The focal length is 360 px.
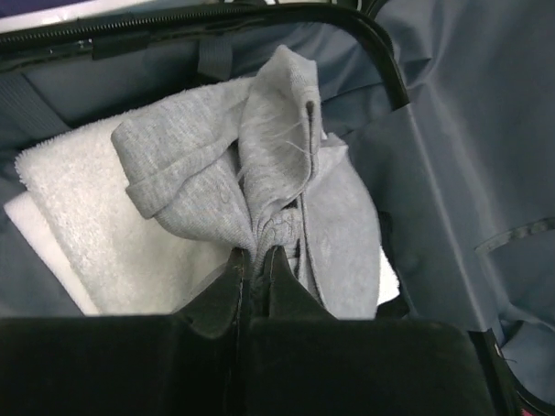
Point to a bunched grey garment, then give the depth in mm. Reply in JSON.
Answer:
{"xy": [256, 158], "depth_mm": 149}

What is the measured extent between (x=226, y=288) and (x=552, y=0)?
1.164 ft

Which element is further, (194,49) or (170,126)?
(194,49)

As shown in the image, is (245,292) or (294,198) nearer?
(245,292)

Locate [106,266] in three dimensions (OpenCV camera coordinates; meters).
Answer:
(-0.107, 0.036, 0.224)

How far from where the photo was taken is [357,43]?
0.899 ft

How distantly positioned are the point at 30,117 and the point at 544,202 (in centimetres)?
41.2

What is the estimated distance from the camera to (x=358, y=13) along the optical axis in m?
0.254

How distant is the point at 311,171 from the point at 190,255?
0.128 metres

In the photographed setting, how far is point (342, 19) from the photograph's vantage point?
0.258 metres

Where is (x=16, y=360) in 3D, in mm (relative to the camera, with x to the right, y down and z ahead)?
(-23, 14, 32)

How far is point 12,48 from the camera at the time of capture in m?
0.166

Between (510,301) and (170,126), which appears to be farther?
(510,301)

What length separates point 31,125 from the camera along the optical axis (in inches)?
8.26

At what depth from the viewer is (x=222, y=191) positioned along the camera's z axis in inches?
5.37

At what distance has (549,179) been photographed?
0.322 metres

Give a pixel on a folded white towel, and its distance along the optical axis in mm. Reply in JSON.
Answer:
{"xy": [92, 222], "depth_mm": 220}

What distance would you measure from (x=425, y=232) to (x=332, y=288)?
0.542ft

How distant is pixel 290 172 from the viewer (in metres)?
0.145
